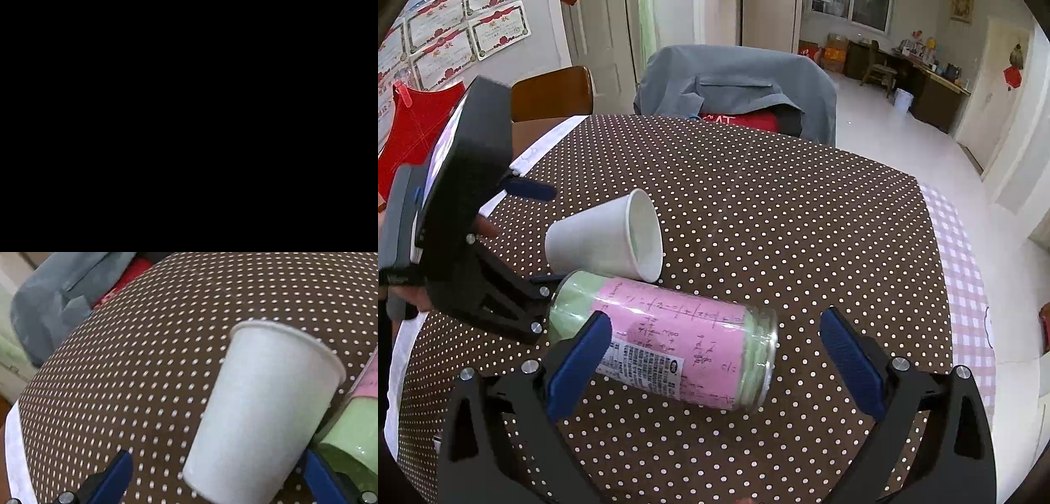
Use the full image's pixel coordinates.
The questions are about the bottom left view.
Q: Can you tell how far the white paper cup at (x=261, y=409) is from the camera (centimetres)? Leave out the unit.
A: 9.8
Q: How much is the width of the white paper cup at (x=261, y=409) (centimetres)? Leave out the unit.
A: 5.7
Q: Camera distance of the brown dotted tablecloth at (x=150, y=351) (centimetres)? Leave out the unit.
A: 20.4
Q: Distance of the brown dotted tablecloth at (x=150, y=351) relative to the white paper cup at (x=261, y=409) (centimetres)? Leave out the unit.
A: 14.3
